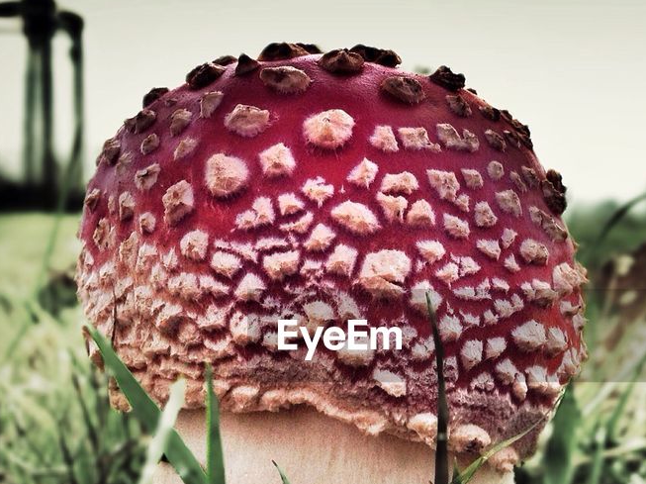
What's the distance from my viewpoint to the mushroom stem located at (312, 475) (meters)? 0.188
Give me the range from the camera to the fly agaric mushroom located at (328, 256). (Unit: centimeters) 17.8
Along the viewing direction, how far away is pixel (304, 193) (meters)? 0.180
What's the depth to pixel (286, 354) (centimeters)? 18.0
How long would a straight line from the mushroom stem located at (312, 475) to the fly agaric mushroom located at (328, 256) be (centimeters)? 3.4
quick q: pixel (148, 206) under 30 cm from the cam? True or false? true
